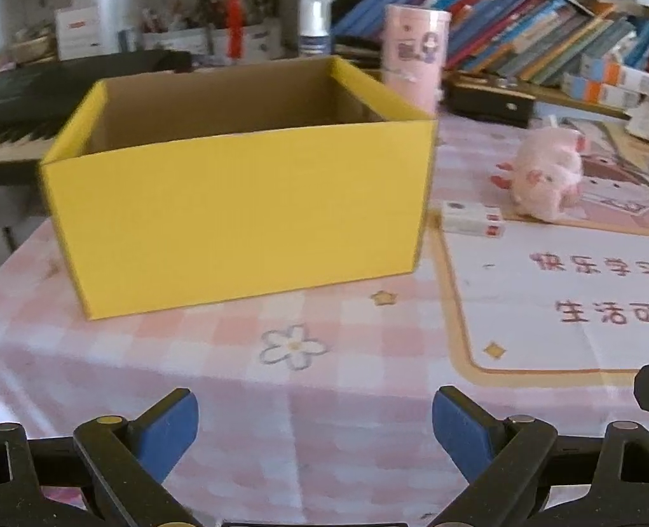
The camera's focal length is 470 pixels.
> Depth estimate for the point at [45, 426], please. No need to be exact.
33 centimetres
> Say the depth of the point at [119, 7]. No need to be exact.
78 centimetres
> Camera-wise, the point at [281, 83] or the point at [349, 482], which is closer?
The point at [349, 482]
